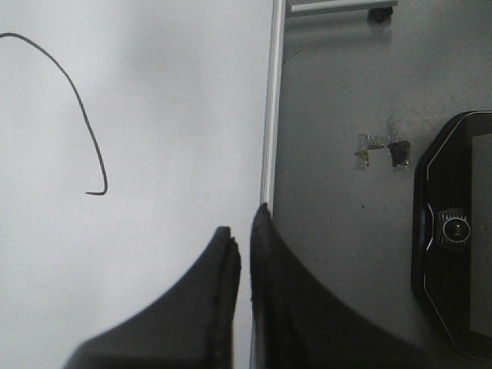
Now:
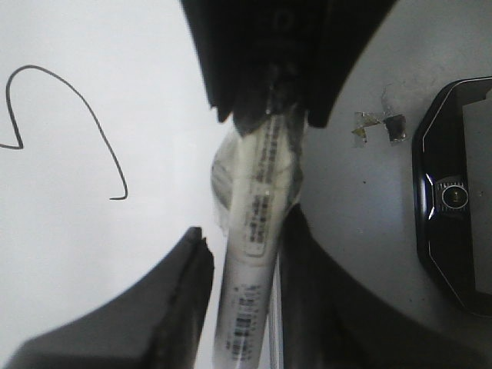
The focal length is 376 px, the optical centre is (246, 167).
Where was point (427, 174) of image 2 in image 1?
[429, 204]
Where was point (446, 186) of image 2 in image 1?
[448, 218]
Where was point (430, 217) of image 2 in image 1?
[428, 248]
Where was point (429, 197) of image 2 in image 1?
[428, 228]
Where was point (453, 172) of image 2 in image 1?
[457, 204]
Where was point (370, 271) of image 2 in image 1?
[360, 300]
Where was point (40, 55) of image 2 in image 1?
[25, 25]
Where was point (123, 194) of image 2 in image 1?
[102, 189]
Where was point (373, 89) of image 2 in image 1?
[379, 112]
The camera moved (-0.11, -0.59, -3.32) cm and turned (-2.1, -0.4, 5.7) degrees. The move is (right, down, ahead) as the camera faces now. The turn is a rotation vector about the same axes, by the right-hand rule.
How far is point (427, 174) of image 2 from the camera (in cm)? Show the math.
Same point in image 1: (429, 204)
Lens distortion: small
Corrected for the turn = (429, 204) rotated by (2.1, 0.4, -5.7) degrees = (434, 172)
Shift in x = 434 - 427 = 7 px, too small to triangulate
Depth by eye: about 91.3 cm
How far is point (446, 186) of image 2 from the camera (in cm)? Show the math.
Same point in image 1: (448, 218)
Lens distortion: small
Corrected for the turn = (448, 218) rotated by (2.1, 0.4, -5.7) degrees = (454, 184)
Shift in x = 454 - 446 = 8 px, too small to triangulate
Depth by eye: about 84.4 cm
